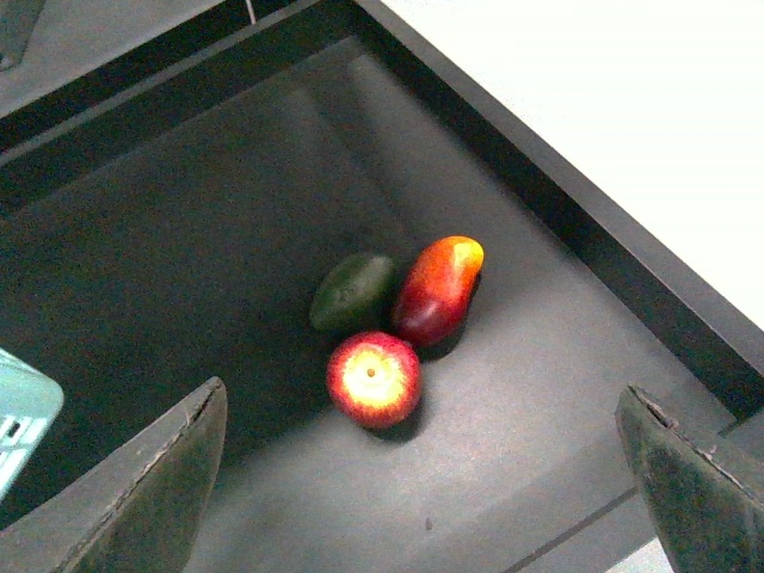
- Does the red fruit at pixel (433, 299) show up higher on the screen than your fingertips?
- Yes.
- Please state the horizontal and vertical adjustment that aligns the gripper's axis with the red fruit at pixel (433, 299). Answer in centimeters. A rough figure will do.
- Right: 4 cm / down: 14 cm.
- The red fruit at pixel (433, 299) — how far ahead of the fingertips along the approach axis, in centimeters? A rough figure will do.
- About 28 cm.
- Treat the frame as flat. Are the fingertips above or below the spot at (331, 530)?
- Above.
